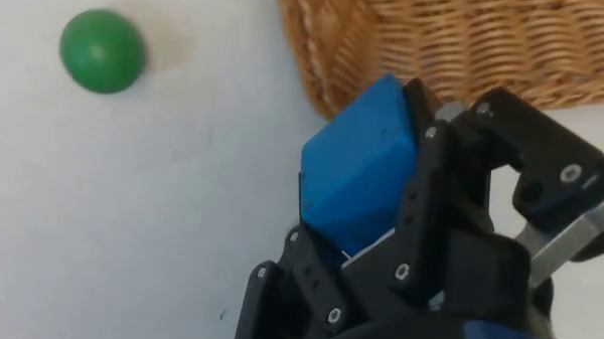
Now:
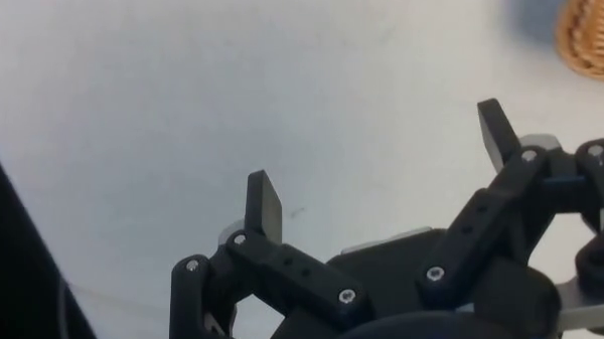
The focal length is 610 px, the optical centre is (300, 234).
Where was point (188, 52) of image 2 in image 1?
[49, 201]
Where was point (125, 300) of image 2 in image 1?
out of view
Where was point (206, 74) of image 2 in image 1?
[74, 215]
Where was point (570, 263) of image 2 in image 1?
hidden
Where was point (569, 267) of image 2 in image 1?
hidden
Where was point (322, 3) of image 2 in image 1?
[133, 127]
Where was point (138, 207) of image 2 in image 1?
out of view
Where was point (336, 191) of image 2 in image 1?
hidden
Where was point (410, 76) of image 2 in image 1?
[249, 167]
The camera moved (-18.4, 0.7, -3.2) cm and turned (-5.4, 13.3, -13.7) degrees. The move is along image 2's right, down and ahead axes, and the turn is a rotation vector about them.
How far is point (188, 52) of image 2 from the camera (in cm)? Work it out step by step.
Same point in image 1: (49, 201)
Lens distortion: small
Without the rotation = (49, 201) rotated by (5.4, -13.3, 13.7) degrees = (-116, 48)
Shift in x = -116 - 188 = -304 px
Pixels from centre = -116 - 300 = -416 px
Depth = (focal length · move right - pixels from centre · move ahead) / shift = (610 · (-18.4) - (-416) · (-3.2)) / (-304) = (-11224 - 1331.2) / (-304) = -12555.2 / (-304) = 41.3 cm
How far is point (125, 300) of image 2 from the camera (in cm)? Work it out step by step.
Same point in image 1: out of view, so can't triangulate
Depth by eye ≈ 61.7 cm
